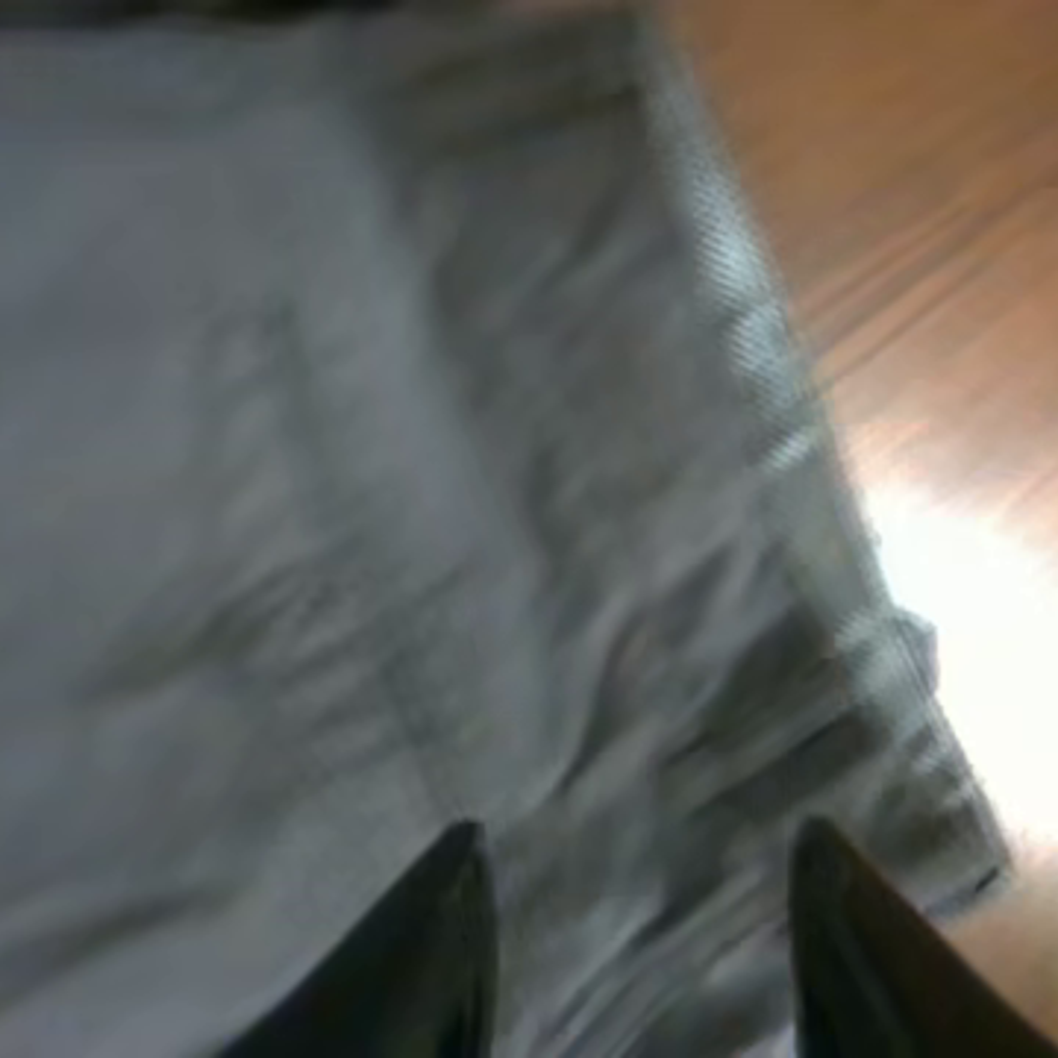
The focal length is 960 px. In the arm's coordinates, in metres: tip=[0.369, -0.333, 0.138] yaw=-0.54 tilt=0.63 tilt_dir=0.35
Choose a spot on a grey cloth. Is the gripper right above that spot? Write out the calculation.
Grey cloth: pixel (283, 530)
Going straight down, the gripper lands at: (386, 678)
Gap right in the image ≈ -0.024 m
Gap up in the image ≈ 0.034 m
Image right, in the arm's axes = (cos(yaw), sin(yaw)) = (cos(-0.54), sin(-0.54)) = (0.858, -0.514)
Image up, in the arm's axes = (-sin(yaw), cos(yaw)) = (0.514, 0.858)
Move = gap right × image right + gap up × image up = -0.024 × (0.858, -0.514) + 0.034 × (0.514, 0.858) = (-0.003, 0.042) m
New position = tip + move = (0.369, -0.333) + (-0.003, 0.042) = (0.366, -0.291) m
Length of the move = √((-0.003)² + 0.042²) = 0.042 m
Lined up (within 0.02 m)? 0.042 ≥ 0.02, so no
